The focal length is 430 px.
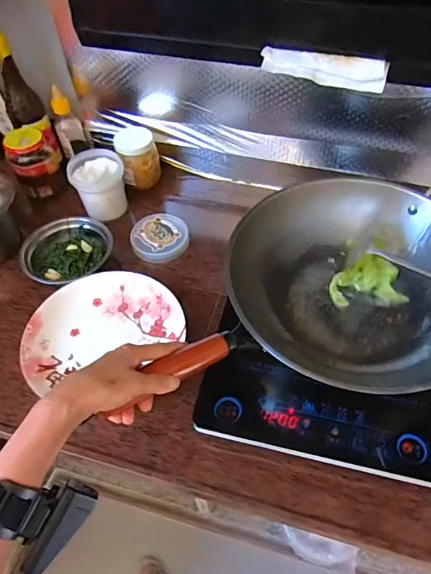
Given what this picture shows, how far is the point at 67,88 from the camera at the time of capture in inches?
33.28

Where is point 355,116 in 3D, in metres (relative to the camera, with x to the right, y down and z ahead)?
(0.322, -0.390, 0.975)

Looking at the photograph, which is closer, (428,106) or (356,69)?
(356,69)

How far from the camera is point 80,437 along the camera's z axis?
578 mm

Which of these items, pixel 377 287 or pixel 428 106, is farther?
pixel 428 106

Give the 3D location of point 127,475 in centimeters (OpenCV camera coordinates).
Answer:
(-24.4, 52.5, 119.4)

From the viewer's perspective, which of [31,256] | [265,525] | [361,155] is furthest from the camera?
[265,525]

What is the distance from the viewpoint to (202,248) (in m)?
0.789

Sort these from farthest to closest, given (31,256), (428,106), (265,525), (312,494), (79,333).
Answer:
(265,525) → (428,106) → (31,256) → (79,333) → (312,494)

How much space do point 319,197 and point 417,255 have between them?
0.573 feet

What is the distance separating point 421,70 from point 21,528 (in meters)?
0.938

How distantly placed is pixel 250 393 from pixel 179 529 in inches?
49.44

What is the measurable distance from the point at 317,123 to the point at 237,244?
56.6 centimetres

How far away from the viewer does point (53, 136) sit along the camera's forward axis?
2.872 feet

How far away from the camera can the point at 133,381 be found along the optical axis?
0.396 meters

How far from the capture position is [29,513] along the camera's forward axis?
1.092 feet

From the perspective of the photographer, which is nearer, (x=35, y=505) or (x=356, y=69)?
(x=35, y=505)

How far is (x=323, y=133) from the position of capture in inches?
39.90

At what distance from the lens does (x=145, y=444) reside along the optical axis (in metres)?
0.592

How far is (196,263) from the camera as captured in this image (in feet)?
2.517

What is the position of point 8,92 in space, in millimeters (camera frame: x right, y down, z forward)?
(-378, -356, 805)

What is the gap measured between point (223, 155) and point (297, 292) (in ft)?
1.163

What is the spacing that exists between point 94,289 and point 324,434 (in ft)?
1.352
